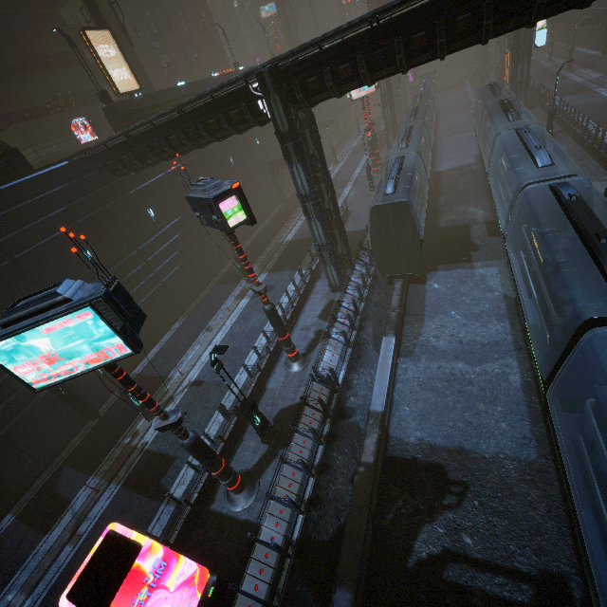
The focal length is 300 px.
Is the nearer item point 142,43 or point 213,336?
point 213,336

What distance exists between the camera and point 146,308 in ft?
69.9

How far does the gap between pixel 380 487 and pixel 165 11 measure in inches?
2051

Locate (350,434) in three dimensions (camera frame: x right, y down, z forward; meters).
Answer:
(1.97, 5.52, 12.75)

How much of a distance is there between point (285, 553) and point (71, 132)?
35.4 m

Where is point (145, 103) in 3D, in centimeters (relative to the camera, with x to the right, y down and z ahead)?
(-1173, -1483, 2255)

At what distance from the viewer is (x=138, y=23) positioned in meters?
32.6

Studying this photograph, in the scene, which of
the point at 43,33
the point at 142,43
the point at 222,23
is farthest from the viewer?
the point at 222,23

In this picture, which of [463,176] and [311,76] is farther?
[463,176]

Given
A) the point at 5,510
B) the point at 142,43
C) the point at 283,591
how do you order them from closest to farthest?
the point at 283,591 < the point at 5,510 < the point at 142,43

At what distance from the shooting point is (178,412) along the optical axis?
8.82 metres

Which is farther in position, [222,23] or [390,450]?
[222,23]

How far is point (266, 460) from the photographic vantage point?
40.2ft

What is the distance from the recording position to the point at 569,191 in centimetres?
1057

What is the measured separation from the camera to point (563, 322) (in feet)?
33.4

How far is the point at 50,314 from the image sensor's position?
19.1 ft

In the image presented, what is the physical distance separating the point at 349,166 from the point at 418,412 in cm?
3647

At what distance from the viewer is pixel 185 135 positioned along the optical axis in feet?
50.5

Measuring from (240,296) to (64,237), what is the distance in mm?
11083

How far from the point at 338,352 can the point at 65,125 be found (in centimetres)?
3136

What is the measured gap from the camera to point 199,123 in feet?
48.0

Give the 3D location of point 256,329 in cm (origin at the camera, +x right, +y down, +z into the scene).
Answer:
(-299, 166, 1933)

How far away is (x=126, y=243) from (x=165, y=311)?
18.0 feet
